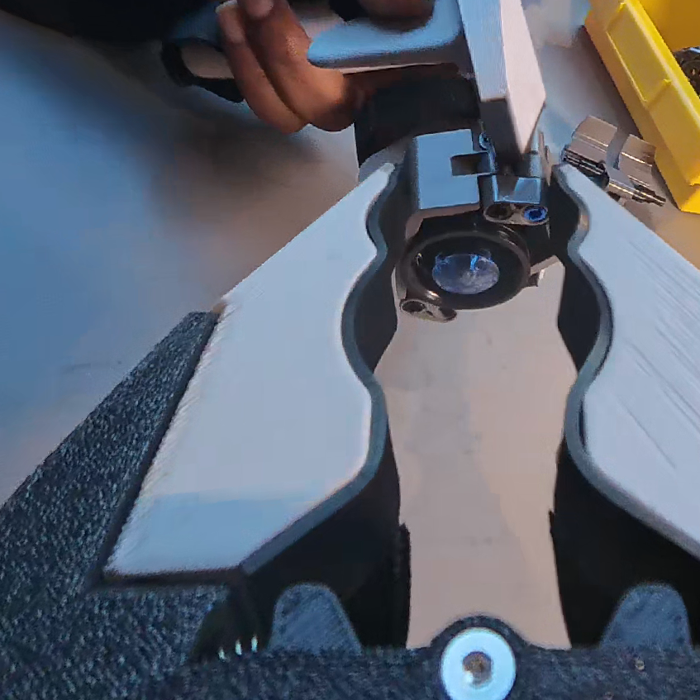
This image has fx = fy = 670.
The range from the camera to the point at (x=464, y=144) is 0.142 m.
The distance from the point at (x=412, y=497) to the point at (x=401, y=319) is 0.066 m.
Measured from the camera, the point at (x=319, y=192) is 0.273 m away.
